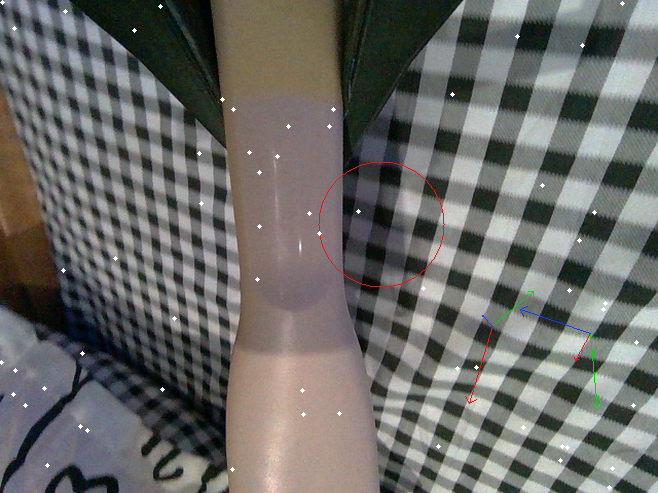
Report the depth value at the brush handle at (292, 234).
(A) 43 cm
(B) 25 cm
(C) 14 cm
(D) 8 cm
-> D
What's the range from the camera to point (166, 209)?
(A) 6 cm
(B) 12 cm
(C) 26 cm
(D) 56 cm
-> C
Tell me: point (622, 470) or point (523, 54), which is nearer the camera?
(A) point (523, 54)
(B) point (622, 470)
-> A
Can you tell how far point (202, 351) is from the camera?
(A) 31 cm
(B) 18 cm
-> A
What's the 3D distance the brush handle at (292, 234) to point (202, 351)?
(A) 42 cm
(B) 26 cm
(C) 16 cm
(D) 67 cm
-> B
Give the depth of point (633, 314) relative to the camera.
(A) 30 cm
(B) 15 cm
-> B
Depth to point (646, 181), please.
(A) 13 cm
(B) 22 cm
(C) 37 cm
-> A
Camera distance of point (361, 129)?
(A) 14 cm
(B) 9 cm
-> B
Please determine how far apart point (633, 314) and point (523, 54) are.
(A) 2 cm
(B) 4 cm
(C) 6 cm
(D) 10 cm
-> D
